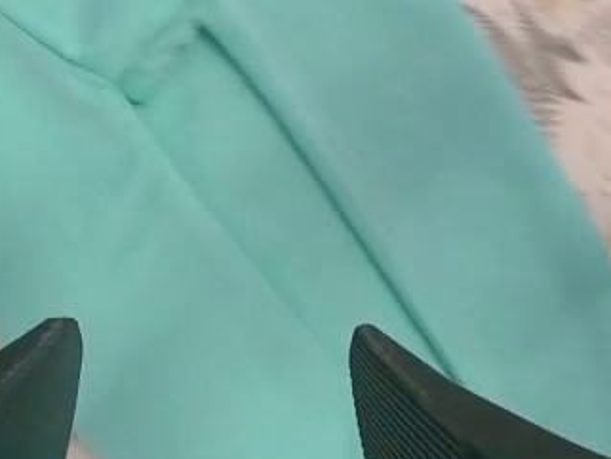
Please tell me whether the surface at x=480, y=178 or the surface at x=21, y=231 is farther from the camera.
The surface at x=480, y=178.
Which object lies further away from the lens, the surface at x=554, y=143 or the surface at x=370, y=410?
The surface at x=554, y=143.
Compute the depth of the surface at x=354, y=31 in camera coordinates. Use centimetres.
32.5 centimetres.
